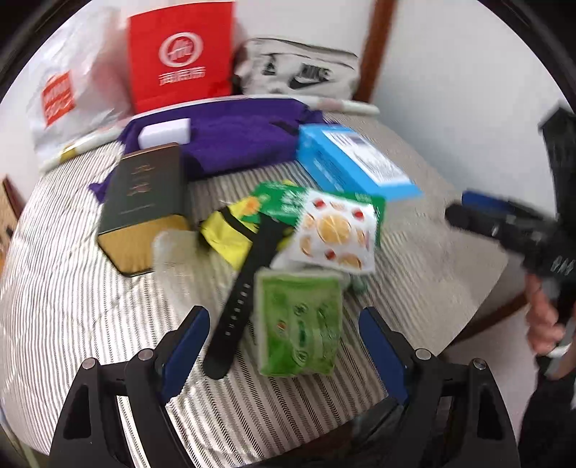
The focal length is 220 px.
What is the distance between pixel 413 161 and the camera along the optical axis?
0.40m

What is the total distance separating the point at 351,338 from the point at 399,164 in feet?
1.18

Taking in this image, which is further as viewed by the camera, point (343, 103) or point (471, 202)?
point (343, 103)

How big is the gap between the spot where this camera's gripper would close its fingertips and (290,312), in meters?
0.005

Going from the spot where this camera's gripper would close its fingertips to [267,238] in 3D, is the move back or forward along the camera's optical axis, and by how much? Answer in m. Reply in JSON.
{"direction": "forward", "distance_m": 0.038}

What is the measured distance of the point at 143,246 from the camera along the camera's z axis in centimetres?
15.1

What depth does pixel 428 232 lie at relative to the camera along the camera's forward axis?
0.874 feet

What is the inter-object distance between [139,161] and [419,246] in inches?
13.31

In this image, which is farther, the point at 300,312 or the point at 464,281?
the point at 464,281

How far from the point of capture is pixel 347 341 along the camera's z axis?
16.9 cm

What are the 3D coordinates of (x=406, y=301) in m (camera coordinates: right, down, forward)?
(0.125, 0.052, 0.200)

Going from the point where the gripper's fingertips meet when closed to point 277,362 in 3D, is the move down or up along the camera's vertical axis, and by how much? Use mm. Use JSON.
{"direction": "down", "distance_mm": 35}

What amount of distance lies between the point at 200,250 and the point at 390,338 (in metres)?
0.18

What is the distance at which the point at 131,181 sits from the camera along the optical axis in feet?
0.51

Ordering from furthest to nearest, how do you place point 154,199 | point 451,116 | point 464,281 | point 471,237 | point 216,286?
point 451,116 > point 471,237 > point 464,281 > point 216,286 > point 154,199

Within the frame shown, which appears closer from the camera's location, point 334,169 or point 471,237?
point 334,169

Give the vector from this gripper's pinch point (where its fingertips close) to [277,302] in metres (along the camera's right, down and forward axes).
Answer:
(-0.004, -0.003, 0.000)

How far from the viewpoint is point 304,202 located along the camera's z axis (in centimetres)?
17.5

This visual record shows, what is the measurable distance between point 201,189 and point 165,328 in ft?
0.55

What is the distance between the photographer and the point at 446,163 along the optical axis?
1.585 ft

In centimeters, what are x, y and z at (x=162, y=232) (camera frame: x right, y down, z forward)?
(-9.2, -1.4, 14.8)

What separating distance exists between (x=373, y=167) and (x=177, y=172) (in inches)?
7.91

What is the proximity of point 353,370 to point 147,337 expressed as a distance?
0.17 meters

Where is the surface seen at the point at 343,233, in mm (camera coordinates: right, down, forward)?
(44, -13, 161)

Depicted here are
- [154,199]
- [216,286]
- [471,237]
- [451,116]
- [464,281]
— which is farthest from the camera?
[451,116]

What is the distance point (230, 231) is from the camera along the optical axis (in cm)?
18.3

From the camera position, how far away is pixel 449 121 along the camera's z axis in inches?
16.27
